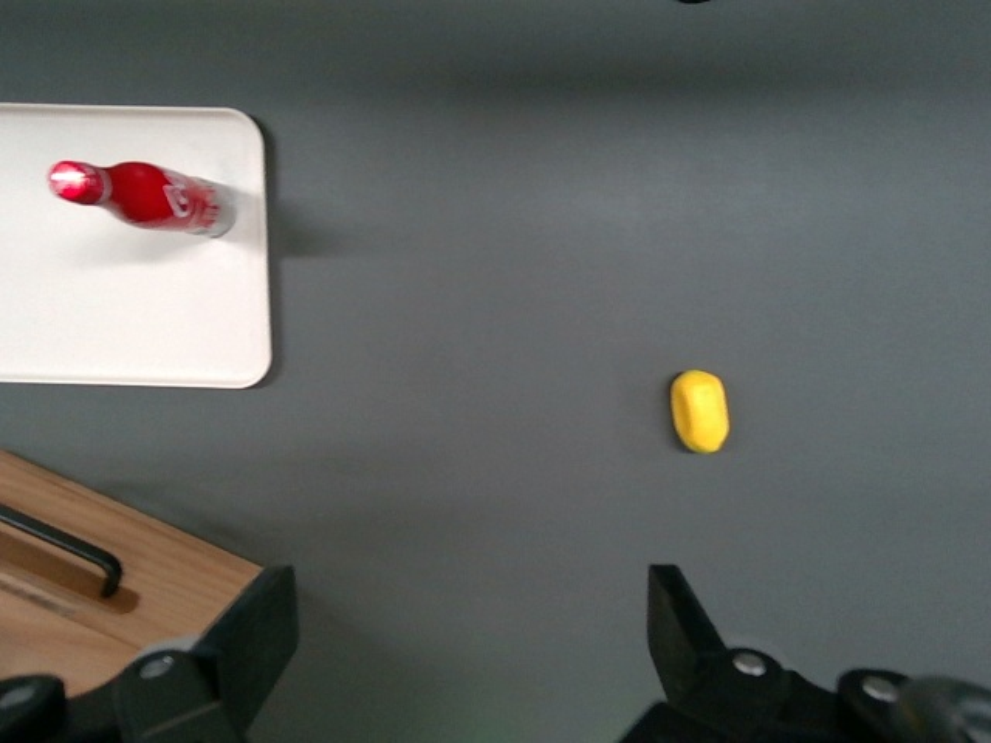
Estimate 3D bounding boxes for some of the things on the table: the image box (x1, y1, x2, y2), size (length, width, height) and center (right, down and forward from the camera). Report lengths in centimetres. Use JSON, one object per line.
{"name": "yellow oval object", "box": [670, 370, 729, 454], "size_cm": [7.4, 4.6, 4.7], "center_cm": [19.5, 3.7, 57.7]}

